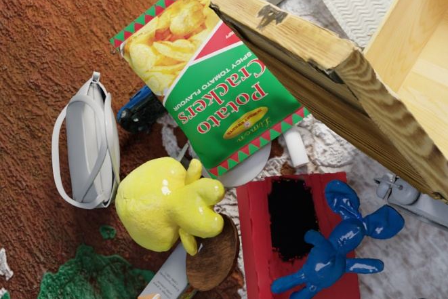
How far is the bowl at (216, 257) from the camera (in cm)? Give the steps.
Opposite edges: (236, 226), (191, 286)
Physical span ≈ 10.1 cm
Apparent span = sqrt((236 - 191)^2 + (286 - 226)^2) = 75 px
Focal length ≈ 620 px
Distance from the camera = focal length * physical span / apparent span = 620 * 10.1 / 75 = 83.5 cm
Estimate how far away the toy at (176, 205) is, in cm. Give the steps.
Opposite edges: (115, 197), (223, 197)
Physical span ≈ 15.1 cm
Apparent span = 223 - 115 = 108 px
Distance from the camera = focal length * physical span / apparent span = 620 * 15.1 / 108 = 86.7 cm
